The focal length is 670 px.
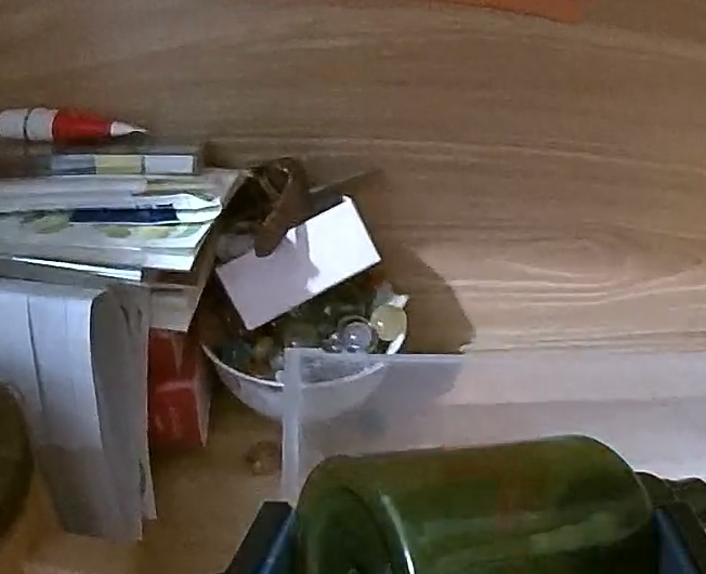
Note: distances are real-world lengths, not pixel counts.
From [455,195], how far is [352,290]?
0.280 feet

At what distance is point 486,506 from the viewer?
9.6 cm

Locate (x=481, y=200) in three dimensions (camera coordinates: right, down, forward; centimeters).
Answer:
(7.4, -5.1, 38.4)

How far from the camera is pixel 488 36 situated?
0.335 meters

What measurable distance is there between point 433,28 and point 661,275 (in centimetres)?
23.0

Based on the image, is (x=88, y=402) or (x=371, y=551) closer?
(x=371, y=551)

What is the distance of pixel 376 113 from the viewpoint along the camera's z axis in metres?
0.353

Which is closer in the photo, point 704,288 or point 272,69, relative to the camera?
point 272,69

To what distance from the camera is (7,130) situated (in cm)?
32.2

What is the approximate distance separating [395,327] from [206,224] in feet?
0.411

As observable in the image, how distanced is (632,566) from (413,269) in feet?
1.013

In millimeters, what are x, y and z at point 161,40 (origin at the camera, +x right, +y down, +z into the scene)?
(-103, -128, 322)

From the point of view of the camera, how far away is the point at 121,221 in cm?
25.2

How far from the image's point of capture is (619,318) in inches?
17.04

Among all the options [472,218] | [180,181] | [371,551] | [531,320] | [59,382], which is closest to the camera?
[371,551]

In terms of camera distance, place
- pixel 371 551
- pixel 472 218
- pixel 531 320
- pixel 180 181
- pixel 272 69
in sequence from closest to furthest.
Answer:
pixel 371 551, pixel 180 181, pixel 272 69, pixel 472 218, pixel 531 320

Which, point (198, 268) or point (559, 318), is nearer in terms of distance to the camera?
point (198, 268)

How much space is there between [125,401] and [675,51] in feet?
1.133

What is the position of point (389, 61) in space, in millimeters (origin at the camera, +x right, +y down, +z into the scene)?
(16, -120, 340)

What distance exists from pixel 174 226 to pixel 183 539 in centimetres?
14.1

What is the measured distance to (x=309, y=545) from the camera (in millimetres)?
108

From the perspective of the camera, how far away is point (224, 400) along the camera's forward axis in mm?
365

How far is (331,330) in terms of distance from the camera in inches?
12.92
